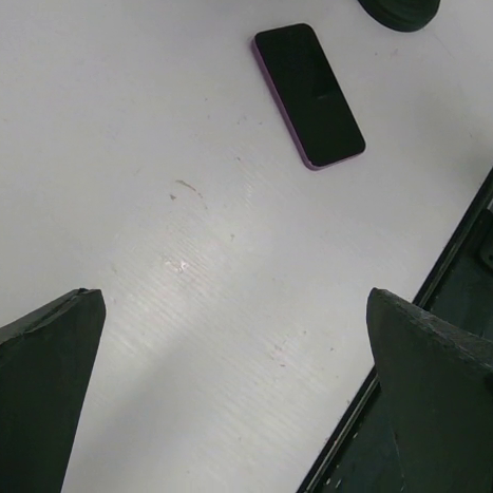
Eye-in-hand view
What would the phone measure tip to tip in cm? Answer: approximately 14.5 centimeters
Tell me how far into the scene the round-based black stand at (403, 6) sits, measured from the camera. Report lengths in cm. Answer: approximately 50.9 centimeters
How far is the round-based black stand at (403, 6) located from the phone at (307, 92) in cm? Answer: approximately 17.9 centimeters
